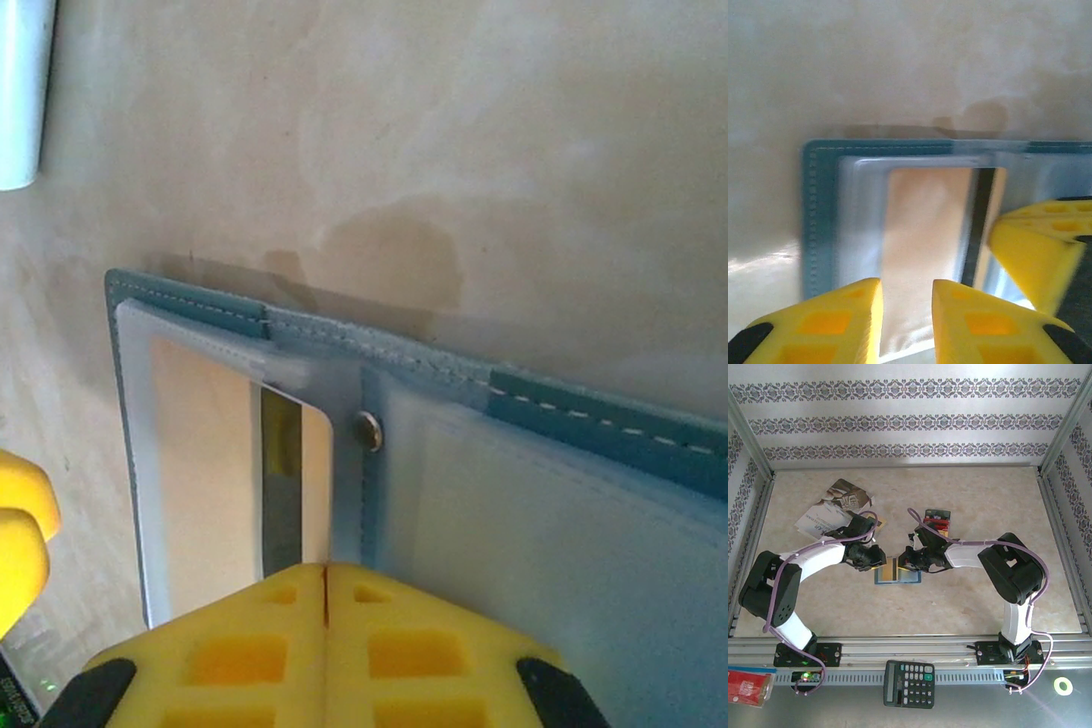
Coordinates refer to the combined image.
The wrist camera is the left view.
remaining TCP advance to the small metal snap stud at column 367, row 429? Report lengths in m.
0.006 meters ahead.
